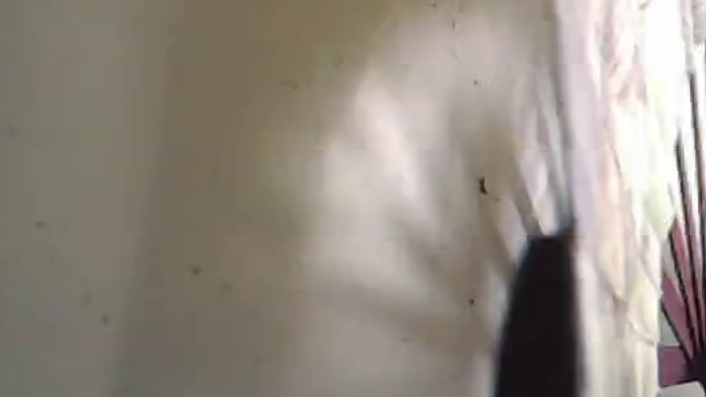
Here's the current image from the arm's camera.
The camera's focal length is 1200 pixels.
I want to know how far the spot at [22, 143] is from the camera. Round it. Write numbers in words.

Thirteen centimetres.

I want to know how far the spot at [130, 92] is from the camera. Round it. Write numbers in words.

Fifteen centimetres.

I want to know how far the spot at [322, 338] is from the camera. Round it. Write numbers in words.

Nineteen centimetres.

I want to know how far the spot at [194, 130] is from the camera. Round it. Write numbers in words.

Sixteen centimetres.

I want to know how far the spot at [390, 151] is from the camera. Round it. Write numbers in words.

Twenty-one centimetres.

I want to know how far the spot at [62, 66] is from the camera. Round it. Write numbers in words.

Fourteen centimetres.

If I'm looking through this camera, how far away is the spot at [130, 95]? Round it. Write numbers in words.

Fifteen centimetres.

